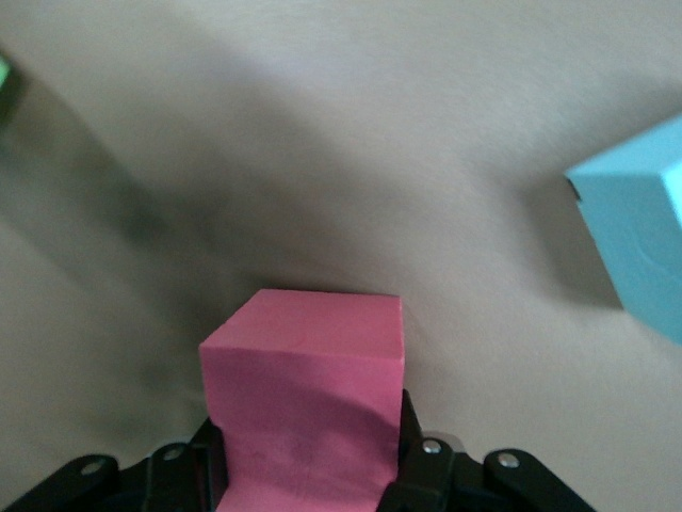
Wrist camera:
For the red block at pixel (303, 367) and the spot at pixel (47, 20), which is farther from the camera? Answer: The spot at pixel (47, 20)
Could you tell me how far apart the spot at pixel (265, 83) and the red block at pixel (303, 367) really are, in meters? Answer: 0.111m
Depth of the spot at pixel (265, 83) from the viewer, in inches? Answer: 6.3in
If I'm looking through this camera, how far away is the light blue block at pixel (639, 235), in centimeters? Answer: 11.6cm
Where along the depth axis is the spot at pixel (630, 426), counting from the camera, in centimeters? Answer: 16.0cm
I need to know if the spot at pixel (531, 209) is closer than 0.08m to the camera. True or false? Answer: False
